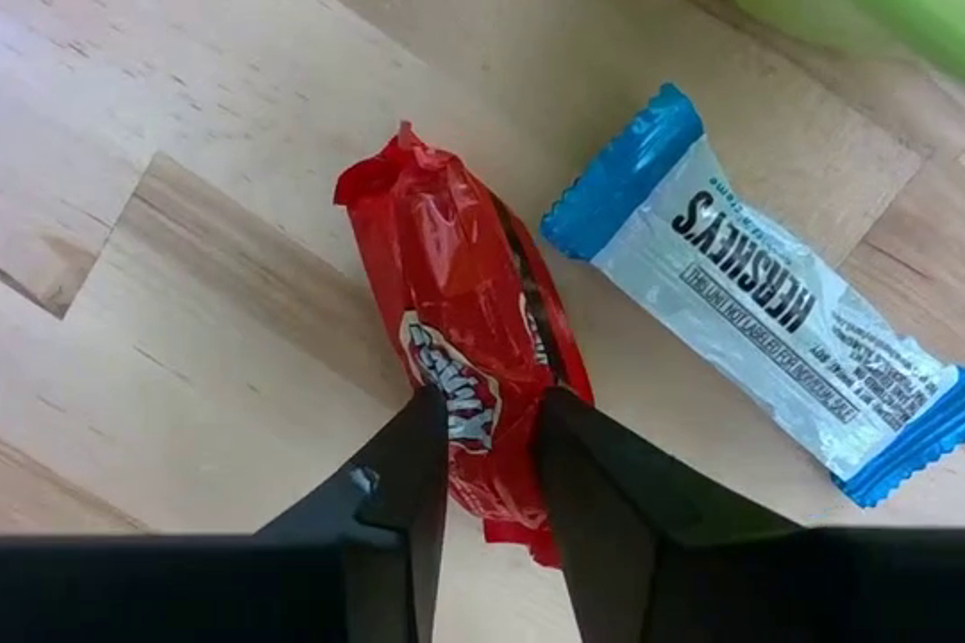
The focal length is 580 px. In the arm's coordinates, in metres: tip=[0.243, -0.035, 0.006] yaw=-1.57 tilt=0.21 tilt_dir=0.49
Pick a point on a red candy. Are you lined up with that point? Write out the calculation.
Red candy: at (465, 295)
Spot straight below the gripper: (504, 416)
Offset right in the picture ≈ -0.007 m
Offset up in the picture ≈ 0.023 m
Picture right, in the arm's axes = (cos(yaw), sin(yaw)) = (cos(-1.57), sin(-1.57)) = (0.001, -1.000)
Picture up, in the arm's axes = (-sin(yaw), cos(yaw)) = (1.000, 0.001)
Move = offset right · picture right + offset up · picture up = -0.007 · (0.001, -1.000) + 0.023 · (1.000, 0.001) = (0.023, 0.007) m
Target = tip + move = (0.243, -0.035) + (0.023, 0.007) = (0.266, -0.028) m
Length of the move = √(0.023² + 0.007²) = 0.024 m
Lined up (within 0.02 m)? 0.024 ≥ 0.02, so no
